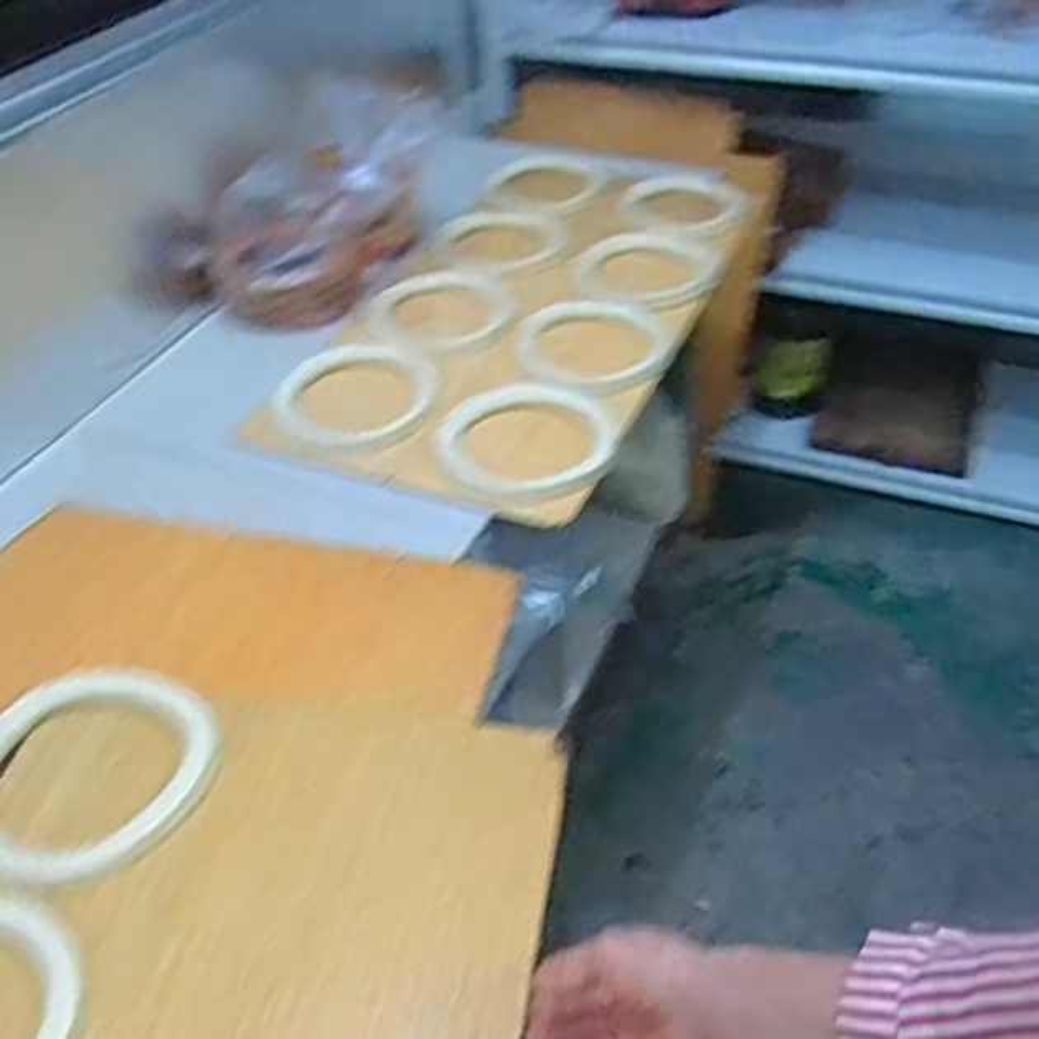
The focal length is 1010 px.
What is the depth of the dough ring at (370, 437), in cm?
116.0
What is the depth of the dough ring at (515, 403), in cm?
107.1
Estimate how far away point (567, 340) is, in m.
1.166
